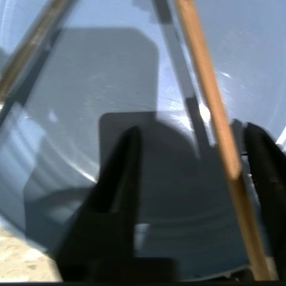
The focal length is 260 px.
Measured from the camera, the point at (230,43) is 12.6 cm away.
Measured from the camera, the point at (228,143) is 11.4 cm away.
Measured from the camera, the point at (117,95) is 13.7 cm away.
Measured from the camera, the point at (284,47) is 12.3 cm away.
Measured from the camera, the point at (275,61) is 12.5 cm away.
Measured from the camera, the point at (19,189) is 13.6 cm away.
